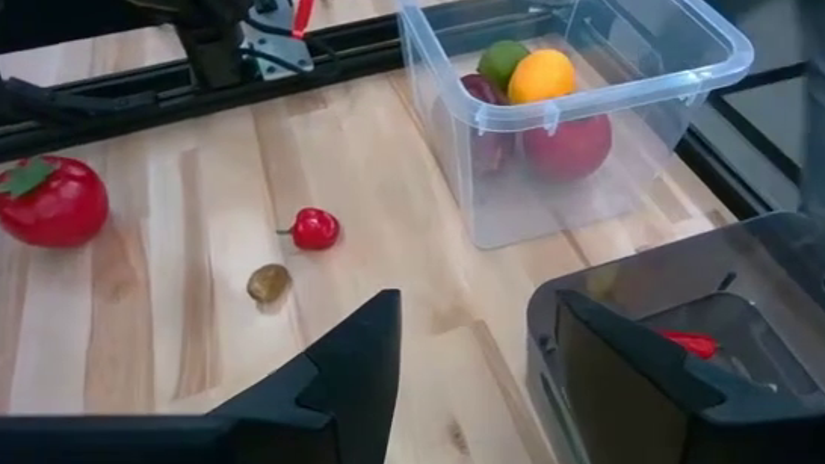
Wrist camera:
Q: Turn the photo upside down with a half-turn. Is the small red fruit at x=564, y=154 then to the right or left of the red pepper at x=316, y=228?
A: left
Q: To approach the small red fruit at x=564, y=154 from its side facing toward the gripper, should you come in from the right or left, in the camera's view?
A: left
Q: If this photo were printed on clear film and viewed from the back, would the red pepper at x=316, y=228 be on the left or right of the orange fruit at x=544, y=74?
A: right
